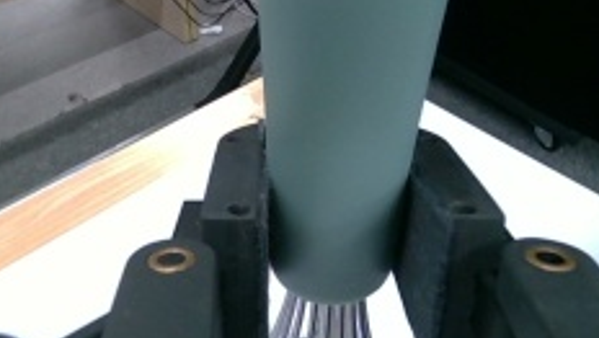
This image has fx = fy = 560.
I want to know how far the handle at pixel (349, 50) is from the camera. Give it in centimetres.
Its depth is about 6.8 centimeters.
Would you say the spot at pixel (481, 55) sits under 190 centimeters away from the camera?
yes
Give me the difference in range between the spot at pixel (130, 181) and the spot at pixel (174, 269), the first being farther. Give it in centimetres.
The gap is 43.6 centimeters.
